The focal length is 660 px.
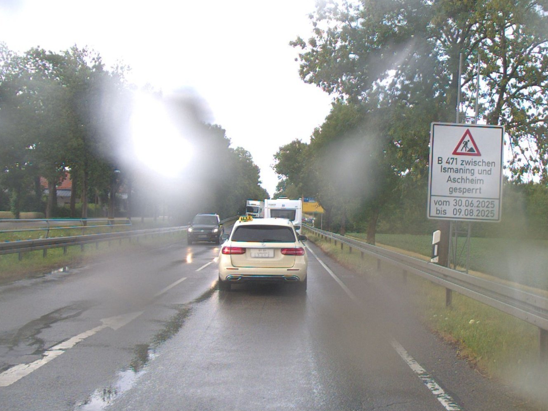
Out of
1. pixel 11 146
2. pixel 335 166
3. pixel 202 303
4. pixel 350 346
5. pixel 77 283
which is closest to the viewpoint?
pixel 350 346

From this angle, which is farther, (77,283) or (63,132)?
(63,132)

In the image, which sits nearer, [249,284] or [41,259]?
[249,284]

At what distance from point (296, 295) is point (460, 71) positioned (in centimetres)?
1414

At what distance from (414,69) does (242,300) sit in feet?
38.3

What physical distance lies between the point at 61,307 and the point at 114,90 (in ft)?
135

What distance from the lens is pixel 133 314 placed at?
1030cm

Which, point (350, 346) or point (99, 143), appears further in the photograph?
point (99, 143)

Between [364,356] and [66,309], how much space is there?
18.2 ft

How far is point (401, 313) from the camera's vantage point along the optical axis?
1072cm

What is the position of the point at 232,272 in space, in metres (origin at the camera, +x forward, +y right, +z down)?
(12.82, -0.79, 1.23)

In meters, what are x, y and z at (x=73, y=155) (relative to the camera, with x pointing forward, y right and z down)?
(47.52, -14.07, -3.37)

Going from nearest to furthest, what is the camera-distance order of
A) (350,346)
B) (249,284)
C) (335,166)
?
(350,346)
(249,284)
(335,166)

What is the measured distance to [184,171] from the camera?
214 feet

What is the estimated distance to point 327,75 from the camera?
2290 centimetres

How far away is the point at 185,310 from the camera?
10.9 metres

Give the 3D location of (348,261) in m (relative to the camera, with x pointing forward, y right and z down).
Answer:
(21.68, 2.46, 1.75)

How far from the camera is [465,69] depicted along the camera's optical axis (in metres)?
23.5

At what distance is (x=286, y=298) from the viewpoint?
12754 millimetres

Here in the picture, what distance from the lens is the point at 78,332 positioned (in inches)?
346

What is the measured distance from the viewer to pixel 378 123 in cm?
2572

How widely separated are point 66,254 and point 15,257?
8.04 feet

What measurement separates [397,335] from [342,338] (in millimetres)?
736
